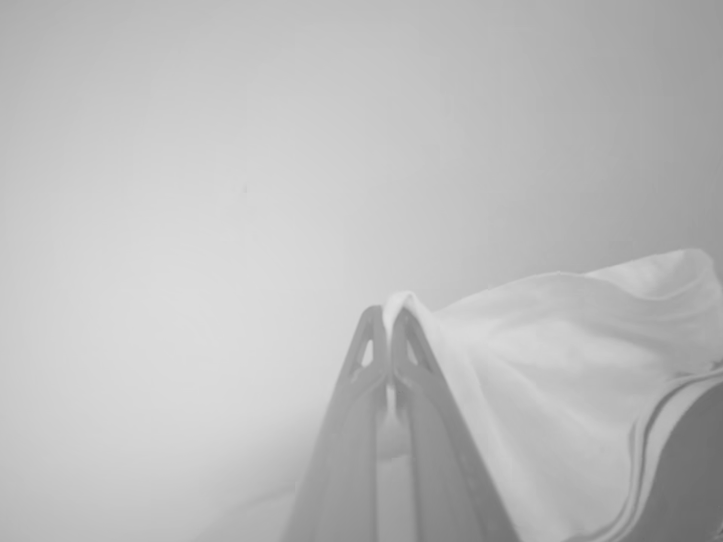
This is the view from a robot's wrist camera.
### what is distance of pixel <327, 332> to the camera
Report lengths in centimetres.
44.9 cm

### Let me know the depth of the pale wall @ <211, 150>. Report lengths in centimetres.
32.0 cm

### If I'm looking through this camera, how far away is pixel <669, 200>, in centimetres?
37.9 cm

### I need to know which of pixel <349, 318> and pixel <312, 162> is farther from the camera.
Pixel <349, 318>

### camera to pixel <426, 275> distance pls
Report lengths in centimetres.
41.7 cm

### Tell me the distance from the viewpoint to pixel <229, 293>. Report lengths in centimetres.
40.0 cm

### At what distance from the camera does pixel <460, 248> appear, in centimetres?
39.7 cm

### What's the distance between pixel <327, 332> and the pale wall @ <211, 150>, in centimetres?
23.6 cm

